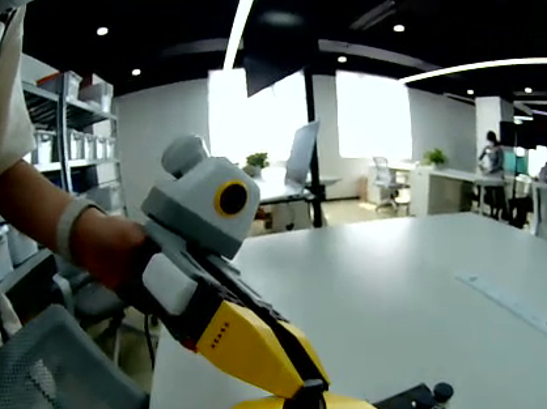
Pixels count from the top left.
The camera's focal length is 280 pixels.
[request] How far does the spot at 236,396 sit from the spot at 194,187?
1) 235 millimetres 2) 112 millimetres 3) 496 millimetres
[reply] 1) 235 millimetres
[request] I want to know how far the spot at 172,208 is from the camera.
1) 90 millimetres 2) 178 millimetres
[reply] 2) 178 millimetres
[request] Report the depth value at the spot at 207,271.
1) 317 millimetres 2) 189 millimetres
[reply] 2) 189 millimetres
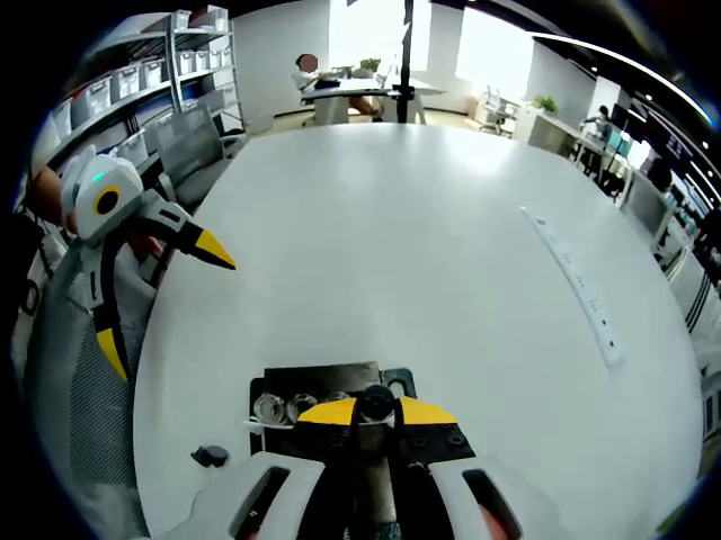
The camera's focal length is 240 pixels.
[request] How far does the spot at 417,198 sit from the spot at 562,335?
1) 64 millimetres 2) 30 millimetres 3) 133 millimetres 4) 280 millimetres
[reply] 4) 280 millimetres
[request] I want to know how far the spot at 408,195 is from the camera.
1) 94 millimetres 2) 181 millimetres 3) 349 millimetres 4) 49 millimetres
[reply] 3) 349 millimetres
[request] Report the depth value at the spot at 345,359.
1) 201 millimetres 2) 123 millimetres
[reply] 1) 201 millimetres
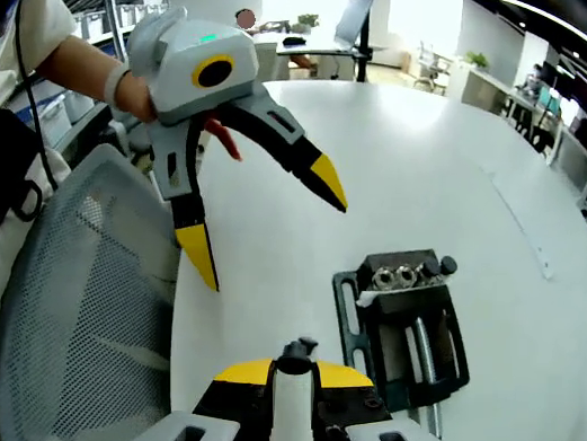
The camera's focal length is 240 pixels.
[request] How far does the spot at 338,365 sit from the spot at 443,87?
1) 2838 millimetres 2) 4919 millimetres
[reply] 2) 4919 millimetres
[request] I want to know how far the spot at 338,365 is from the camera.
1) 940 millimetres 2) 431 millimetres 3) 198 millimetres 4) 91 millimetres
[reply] 4) 91 millimetres
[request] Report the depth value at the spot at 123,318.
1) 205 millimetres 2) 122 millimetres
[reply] 1) 205 millimetres
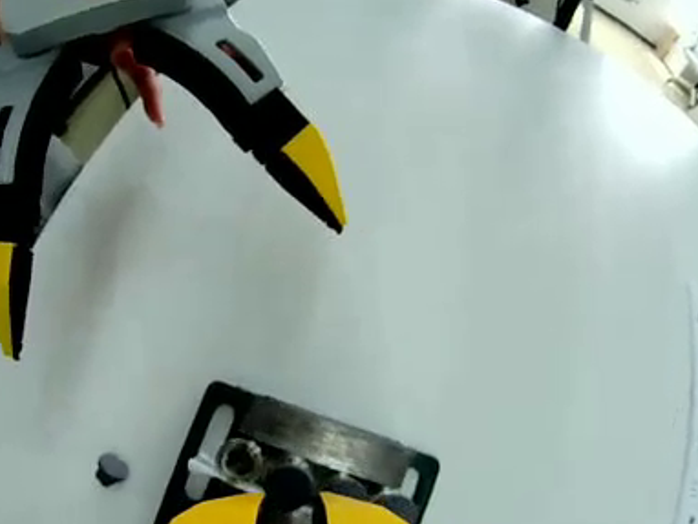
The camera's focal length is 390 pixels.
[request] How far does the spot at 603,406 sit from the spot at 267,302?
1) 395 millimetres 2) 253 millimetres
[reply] 2) 253 millimetres
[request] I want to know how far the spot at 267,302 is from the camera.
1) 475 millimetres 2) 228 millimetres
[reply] 2) 228 millimetres
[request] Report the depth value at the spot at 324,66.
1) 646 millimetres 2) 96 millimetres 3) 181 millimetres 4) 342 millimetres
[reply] 4) 342 millimetres
